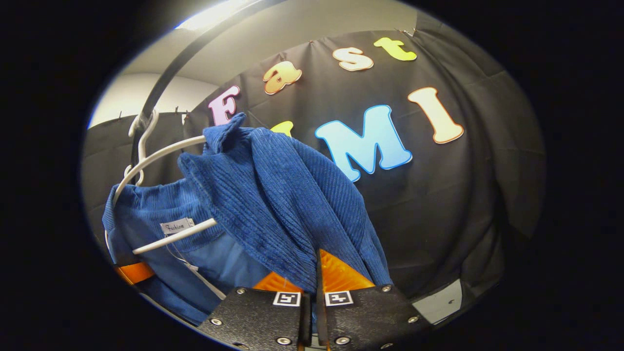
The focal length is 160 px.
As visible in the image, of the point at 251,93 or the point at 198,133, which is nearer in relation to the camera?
the point at 251,93

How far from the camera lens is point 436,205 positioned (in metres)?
0.507

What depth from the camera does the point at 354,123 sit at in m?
0.595

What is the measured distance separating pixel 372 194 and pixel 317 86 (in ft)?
2.004

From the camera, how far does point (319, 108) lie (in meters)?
0.629

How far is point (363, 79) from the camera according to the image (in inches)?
21.77

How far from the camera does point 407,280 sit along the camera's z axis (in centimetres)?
52.5

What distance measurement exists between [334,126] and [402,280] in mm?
919

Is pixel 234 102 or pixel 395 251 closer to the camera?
pixel 395 251

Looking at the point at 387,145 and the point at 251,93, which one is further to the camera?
the point at 251,93

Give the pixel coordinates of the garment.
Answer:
(282,204)

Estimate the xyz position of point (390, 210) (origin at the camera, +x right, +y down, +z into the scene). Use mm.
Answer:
(319, 149, 576)

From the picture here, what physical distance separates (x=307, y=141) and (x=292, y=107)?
0.217m

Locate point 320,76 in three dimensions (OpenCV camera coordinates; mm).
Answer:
(32, -566, 608)

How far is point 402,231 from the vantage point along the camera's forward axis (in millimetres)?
557

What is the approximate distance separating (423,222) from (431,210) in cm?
6.8

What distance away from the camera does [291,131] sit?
67.7 cm

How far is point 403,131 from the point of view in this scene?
537 mm
